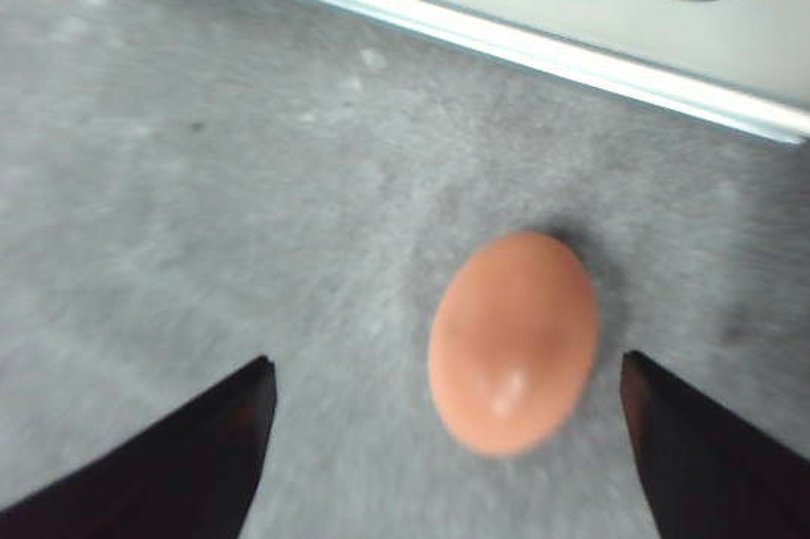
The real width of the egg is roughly 4.4 cm.
